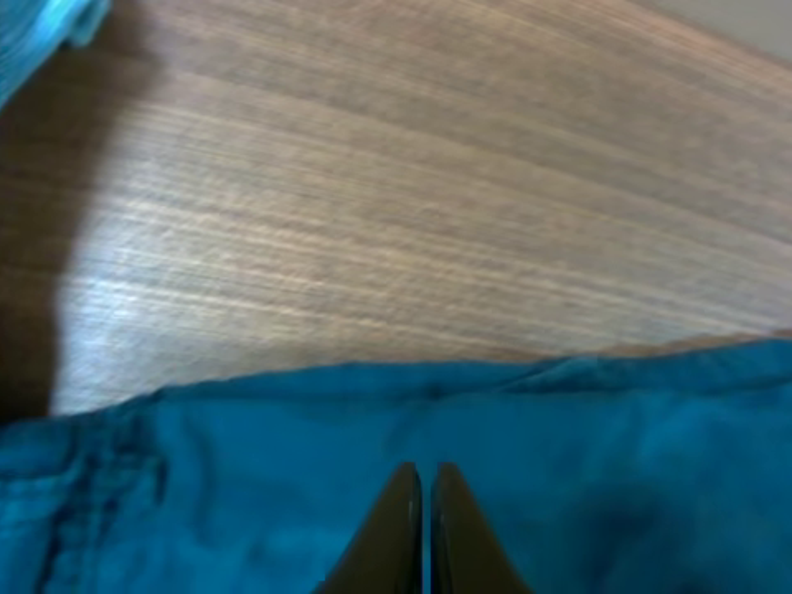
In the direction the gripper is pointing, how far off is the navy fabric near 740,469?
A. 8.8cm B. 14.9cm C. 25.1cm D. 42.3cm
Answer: A
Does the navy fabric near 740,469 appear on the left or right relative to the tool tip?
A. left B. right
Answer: B
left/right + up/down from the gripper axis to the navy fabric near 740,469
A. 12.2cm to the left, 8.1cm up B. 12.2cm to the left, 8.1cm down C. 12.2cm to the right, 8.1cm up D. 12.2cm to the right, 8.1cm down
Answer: D
